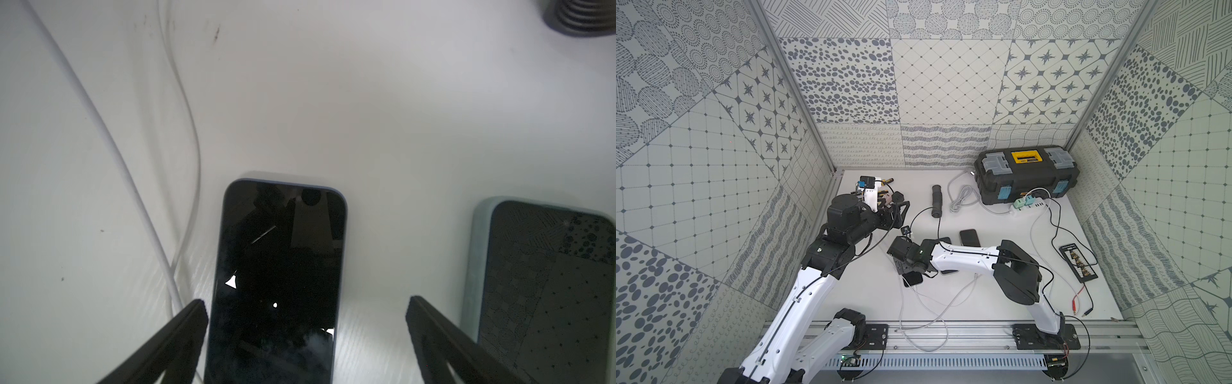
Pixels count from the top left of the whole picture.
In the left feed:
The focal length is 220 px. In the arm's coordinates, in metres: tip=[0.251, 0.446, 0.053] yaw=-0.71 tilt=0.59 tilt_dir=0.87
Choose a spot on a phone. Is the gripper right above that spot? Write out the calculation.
Phone: at (283, 266)
Going straight down, the gripper lands at: (306, 289)
Gap right in the image ≈ -0.013 m
Gap up in the image ≈ 0.012 m
Image right, in the arm's axes = (cos(yaw), sin(yaw)) = (cos(-0.71), sin(-0.71)) = (0.758, -0.652)
Image up, in the arm's axes = (-sin(yaw), cos(yaw)) = (0.652, 0.758)
Move = gap right × image right + gap up × image up = -0.013 × (0.758, -0.652) + 0.012 × (0.652, 0.758) = (-0.002, 0.018) m
New position = tip + move = (0.251, 0.446) + (-0.002, 0.018) = (0.249, 0.464) m
Length of the move = √((-0.002)² + 0.018²) = 0.018 m
Lined up (within 0.02 m)? 0.018 < 0.02, so yes
